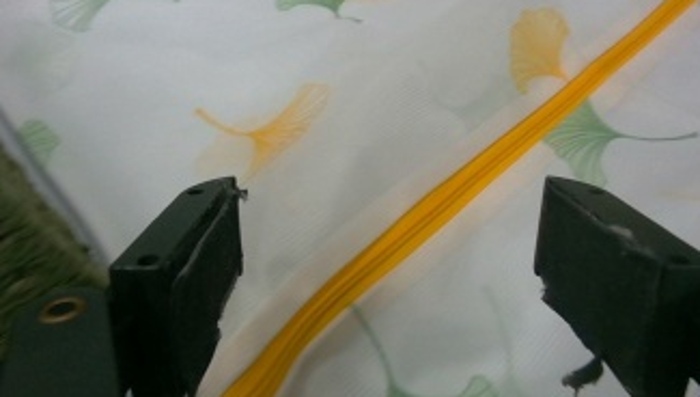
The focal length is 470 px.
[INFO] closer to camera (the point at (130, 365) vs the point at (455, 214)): the point at (130, 365)
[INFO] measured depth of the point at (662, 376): 7 cm
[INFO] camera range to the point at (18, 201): 10 cm
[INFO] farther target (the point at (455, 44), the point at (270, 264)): the point at (455, 44)
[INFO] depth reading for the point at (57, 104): 20 cm
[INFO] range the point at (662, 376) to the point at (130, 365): 8 cm
